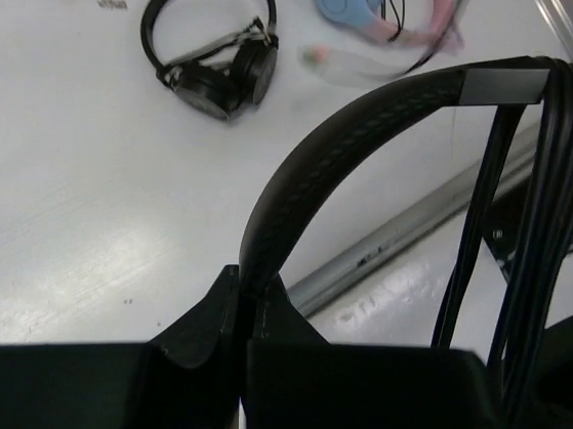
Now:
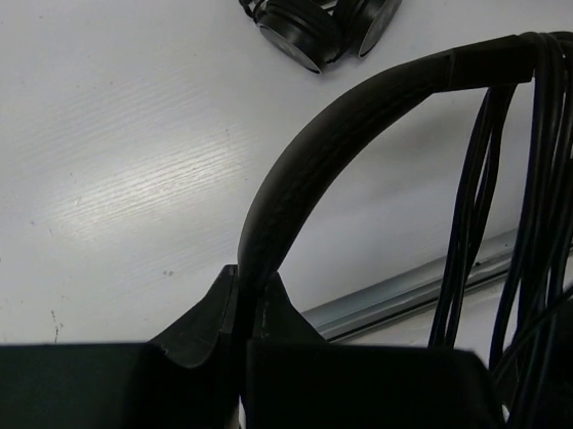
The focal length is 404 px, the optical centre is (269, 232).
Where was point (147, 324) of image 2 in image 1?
hidden
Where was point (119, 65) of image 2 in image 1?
[62, 133]
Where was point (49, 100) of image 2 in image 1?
[2, 169]
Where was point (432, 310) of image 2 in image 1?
[352, 290]
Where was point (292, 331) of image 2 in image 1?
on the gripper
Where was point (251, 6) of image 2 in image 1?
[167, 78]
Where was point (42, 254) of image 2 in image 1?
[6, 306]
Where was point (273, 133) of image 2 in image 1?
[198, 170]
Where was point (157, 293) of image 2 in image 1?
[120, 321]
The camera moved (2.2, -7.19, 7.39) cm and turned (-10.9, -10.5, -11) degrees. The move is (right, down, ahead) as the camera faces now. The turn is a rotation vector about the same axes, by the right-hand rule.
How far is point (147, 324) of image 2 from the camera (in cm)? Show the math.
Match in image 1: hidden, so can't triangulate
Depth ≈ 38.5 cm
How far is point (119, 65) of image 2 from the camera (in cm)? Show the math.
Match in image 1: (62, 133)
Lens distortion: small
Corrected for the turn = (62, 133) rotated by (10.9, 10.5, 11) degrees = (166, 25)
Disparity in x = 166 − 119 = 47 px
Pixels from centre = 166 − 269 = -103 px
Depth = (focal length × move right − pixels from centre × move ahead) / disparity = (404 × 2.2 − (-103) × 7.39) / 47 = (888.8 − (-761.17)) / 47 = 1649.97 / 47 = 35.1 cm
